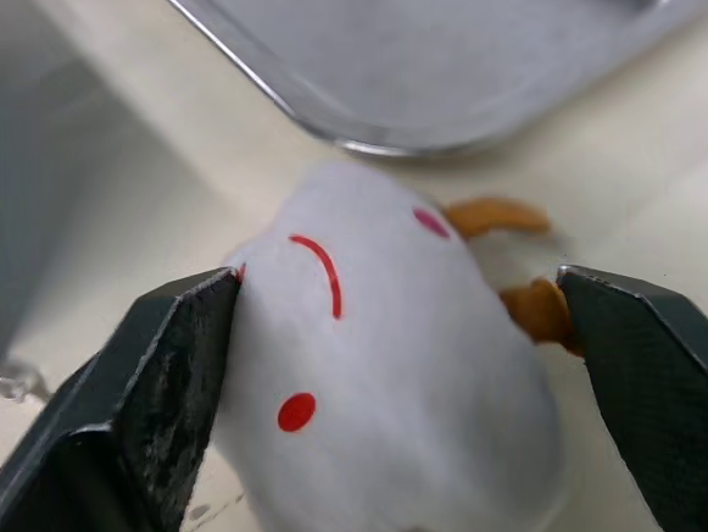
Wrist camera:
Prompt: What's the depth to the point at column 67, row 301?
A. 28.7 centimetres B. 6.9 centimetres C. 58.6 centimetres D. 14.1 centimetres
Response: D

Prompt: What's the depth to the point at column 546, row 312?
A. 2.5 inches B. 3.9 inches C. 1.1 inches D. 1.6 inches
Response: B

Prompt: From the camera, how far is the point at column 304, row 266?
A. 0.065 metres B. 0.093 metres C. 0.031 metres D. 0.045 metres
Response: B

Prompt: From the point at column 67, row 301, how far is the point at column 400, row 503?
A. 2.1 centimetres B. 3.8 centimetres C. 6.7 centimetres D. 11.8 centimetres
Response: D

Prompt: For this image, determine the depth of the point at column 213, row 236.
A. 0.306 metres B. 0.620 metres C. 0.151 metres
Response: C

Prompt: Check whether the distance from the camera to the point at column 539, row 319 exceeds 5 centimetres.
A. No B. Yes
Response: B

